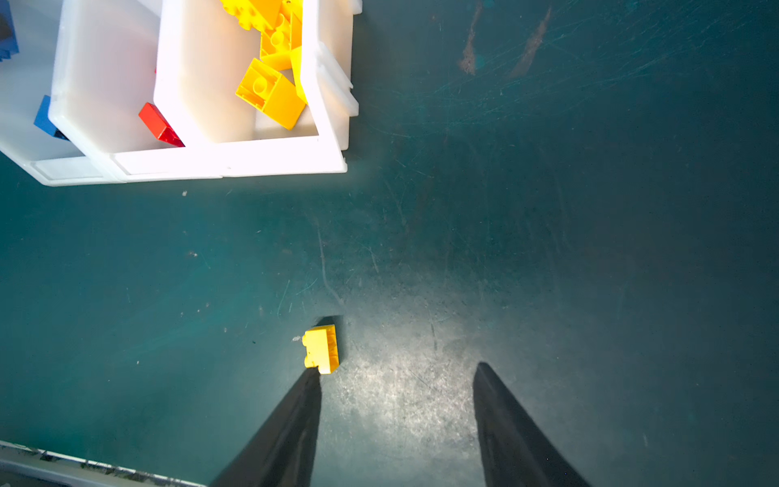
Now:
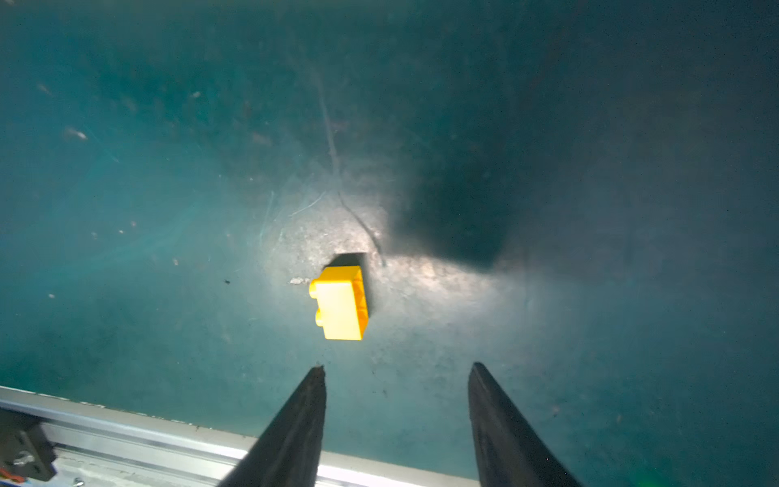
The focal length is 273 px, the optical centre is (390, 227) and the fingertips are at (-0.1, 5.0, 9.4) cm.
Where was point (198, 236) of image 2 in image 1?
[242, 311]
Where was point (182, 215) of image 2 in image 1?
[236, 298]
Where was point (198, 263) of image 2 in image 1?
[238, 329]
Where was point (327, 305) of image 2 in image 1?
[311, 349]
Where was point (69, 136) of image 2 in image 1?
[188, 255]
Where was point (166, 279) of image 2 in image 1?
[217, 342]
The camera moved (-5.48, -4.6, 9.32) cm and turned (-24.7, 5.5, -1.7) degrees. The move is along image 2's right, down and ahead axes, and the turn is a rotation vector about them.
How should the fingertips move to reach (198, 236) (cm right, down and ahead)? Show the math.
Match in image 1: (242, 311)
Lens distortion: small, but non-square pixels can throw off triangulation
Depth: about 15.4 cm
Right of the camera = (x - centre x) * depth / focal length = (198 - 390) * 15.4 / 273 = -10.8 cm
Down from the camera = (y - centre y) * depth / focal length = (236 - 227) * 15.4 / 273 = 0.5 cm
Offset = (right, down, depth) - fingertips = (-10.8, 0.5, 15.4) - (-0.1, 5.0, 9.4) = (-10.7, -4.5, 6.0) cm
Between the fingers? no
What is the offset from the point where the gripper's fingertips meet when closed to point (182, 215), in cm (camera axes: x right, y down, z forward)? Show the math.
Match in image 1: (236, 298)
Lens distortion: small, but non-square pixels can throw off triangulation
Depth: about 15.1 cm
Right of the camera = (x - centre x) * depth / focal length = (182 - 390) * 15.1 / 273 = -11.5 cm
Down from the camera = (y - centre y) * depth / focal length = (215 - 227) * 15.1 / 273 = -0.7 cm
Offset = (right, down, depth) - fingertips = (-11.5, -0.7, 15.1) - (-0.1, 5.0, 9.4) = (-11.4, -5.7, 5.7) cm
Between the fingers? no
